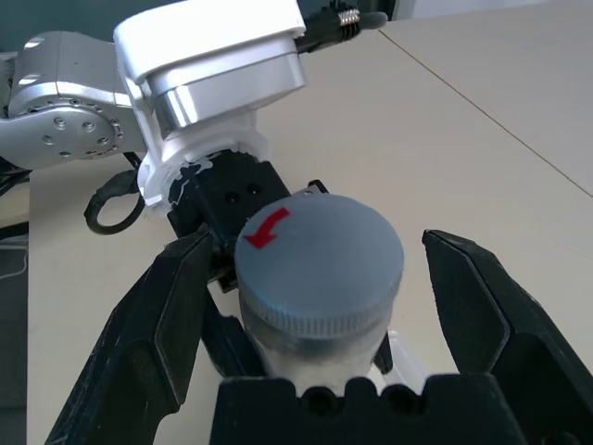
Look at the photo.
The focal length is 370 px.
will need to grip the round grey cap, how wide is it 0.051 metres
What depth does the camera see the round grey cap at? 0.114 metres
